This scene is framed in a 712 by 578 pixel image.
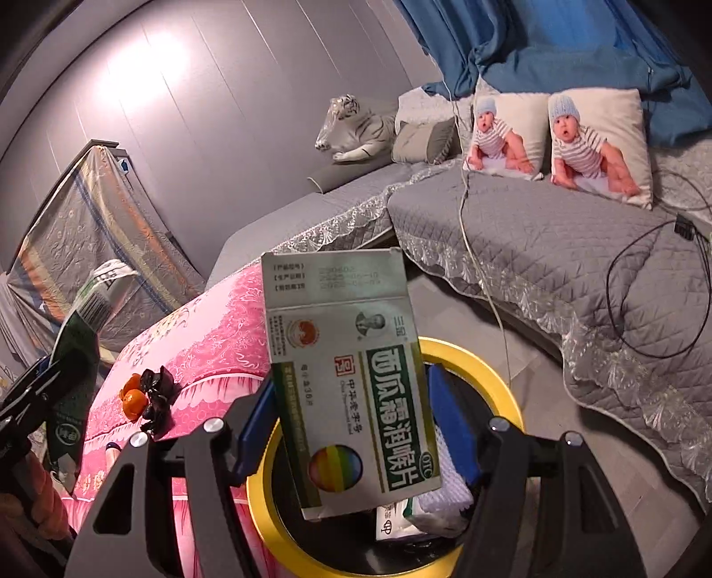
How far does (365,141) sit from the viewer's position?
1.668 metres

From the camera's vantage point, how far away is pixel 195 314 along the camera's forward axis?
1.882ft

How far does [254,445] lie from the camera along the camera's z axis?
2.95 inches

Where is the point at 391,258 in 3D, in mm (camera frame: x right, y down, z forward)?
(17, -21, 125)

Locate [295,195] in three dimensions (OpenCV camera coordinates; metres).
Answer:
(-0.457, -0.810, 1.917)

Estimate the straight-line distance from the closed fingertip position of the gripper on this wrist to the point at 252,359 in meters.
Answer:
0.301

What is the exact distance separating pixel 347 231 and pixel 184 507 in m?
1.105

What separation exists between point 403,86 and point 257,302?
7.499 ft

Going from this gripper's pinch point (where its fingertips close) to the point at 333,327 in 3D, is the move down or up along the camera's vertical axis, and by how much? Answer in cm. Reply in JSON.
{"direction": "up", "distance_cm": 2.7}

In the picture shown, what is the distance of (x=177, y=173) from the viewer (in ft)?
5.001

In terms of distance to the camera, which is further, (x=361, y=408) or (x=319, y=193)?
(x=319, y=193)

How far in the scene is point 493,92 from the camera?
84.7 centimetres

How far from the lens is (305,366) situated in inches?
4.09

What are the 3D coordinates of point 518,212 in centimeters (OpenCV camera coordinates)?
(42.9, -23.8, 60.2)

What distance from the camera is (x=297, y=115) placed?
1.636m

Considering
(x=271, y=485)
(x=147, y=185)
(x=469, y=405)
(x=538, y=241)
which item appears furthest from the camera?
(x=147, y=185)

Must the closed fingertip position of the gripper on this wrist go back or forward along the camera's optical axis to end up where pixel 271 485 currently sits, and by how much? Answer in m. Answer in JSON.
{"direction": "forward", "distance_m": 0.100}

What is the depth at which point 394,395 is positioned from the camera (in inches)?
4.25

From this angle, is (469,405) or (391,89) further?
(391,89)

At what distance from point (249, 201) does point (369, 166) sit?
2.960 feet

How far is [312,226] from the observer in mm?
1158

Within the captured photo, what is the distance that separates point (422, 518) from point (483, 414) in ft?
0.847

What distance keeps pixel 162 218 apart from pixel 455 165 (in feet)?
6.553

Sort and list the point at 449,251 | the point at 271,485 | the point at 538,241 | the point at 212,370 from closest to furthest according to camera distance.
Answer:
1. the point at 271,485
2. the point at 212,370
3. the point at 538,241
4. the point at 449,251

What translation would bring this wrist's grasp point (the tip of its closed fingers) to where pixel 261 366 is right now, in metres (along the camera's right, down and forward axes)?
(-0.140, 0.057, 0.250)

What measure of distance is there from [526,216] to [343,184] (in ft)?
4.488

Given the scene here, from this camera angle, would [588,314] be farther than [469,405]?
Yes
